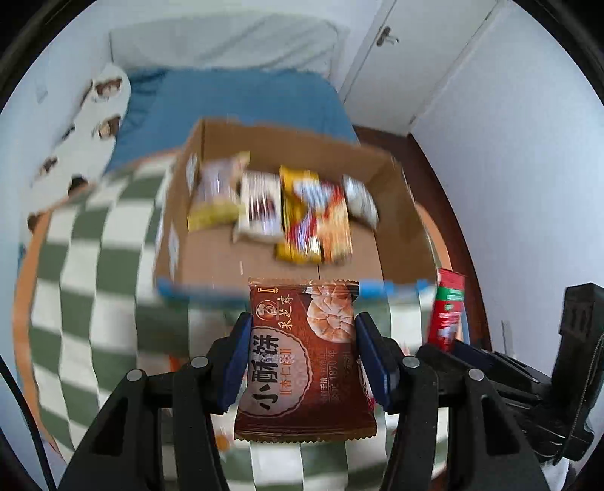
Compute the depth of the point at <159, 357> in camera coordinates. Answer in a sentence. Its depth is about 23.1 centimeters.
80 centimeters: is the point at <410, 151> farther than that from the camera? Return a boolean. True
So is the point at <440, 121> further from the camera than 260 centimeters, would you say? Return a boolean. False
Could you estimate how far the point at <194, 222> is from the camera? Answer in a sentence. Its depth is about 29.4 centimeters.
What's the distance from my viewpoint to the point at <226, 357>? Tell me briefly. 7.7 centimeters.
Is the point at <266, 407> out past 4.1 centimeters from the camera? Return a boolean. True
